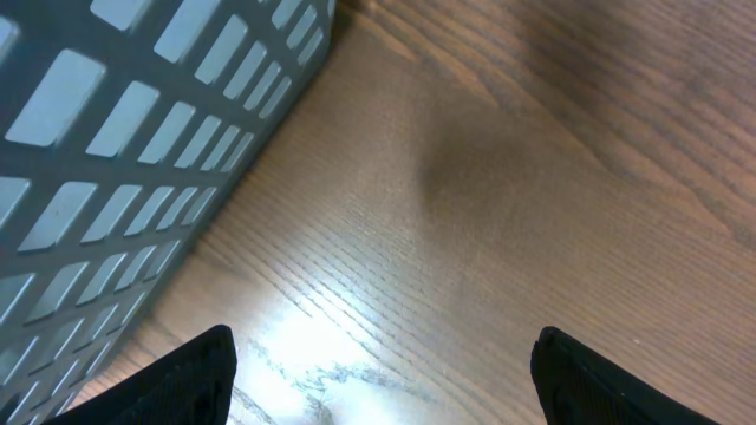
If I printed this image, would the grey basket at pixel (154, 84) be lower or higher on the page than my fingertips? higher
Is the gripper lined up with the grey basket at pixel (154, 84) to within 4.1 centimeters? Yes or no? no
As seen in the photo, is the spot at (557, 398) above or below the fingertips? below
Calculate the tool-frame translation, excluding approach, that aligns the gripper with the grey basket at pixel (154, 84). left by 7.0 centimeters and up by 5.6 centimeters
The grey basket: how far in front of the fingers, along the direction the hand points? 5.4 centimeters
